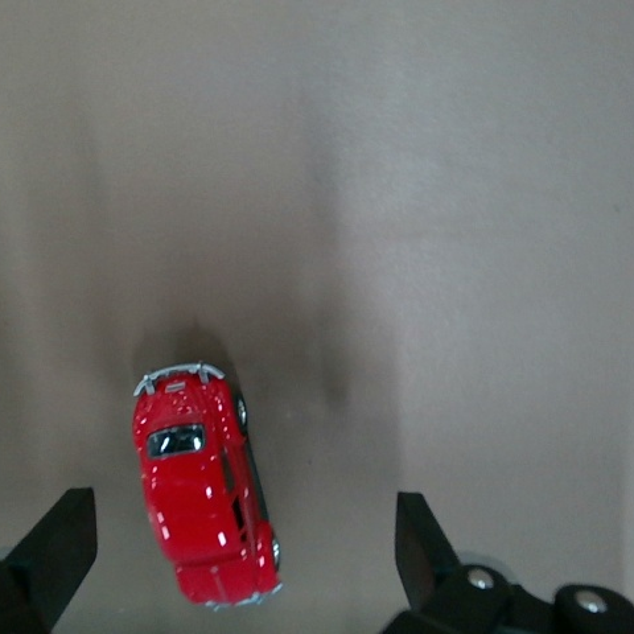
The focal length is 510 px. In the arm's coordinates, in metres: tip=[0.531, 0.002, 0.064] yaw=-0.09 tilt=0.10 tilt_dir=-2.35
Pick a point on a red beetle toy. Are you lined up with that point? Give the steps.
Red beetle toy: at (202, 495)
Going straight down, the gripper lands at: (268, 424)
Offset right in the image ≈ -0.023 m
Offset up in the image ≈ -0.015 m
Image right, in the arm's axes = (cos(yaw), sin(yaw)) = (cos(-0.09), sin(-0.09)) = (0.996, -0.090)
Image up, in the arm's axes = (-sin(yaw), cos(yaw)) = (0.090, 0.996)
Move = offset right × image right + offset up × image up = -0.023 × (0.996, -0.090) + (-0.015) × (0.090, 0.996) = (-0.024, -0.013) m
Goal = tip + move = (0.531, 0.002) + (-0.024, -0.013) = (0.507, -0.011) m
Distance to move = √((-0.024)² + (-0.013)²) = 0.027 m
Lined up (within 0.02 m)? 0.027 ≥ 0.02, so no
